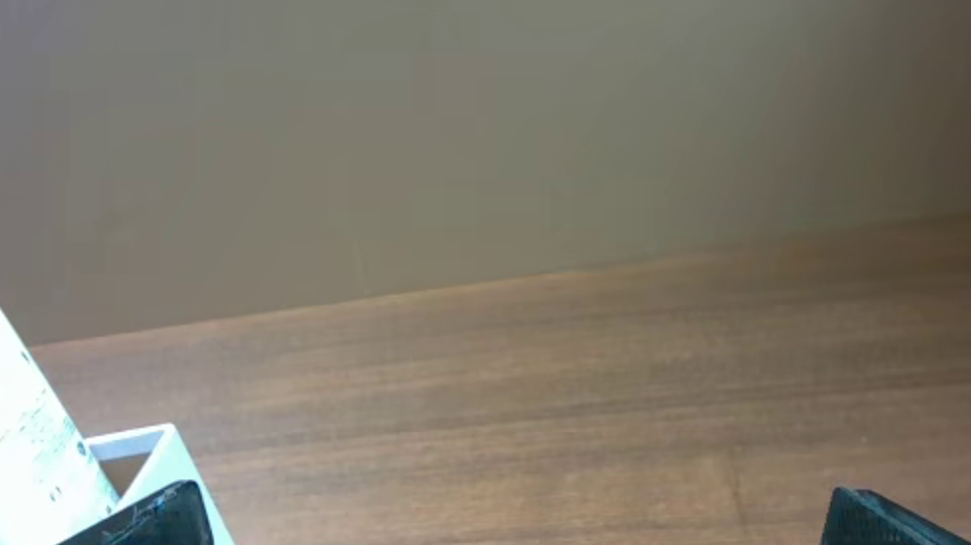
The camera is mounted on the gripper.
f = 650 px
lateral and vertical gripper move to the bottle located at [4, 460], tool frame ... Left 20.2 centimetres; down 9.2 centimetres.
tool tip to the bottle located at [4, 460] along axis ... 11.8 centimetres.
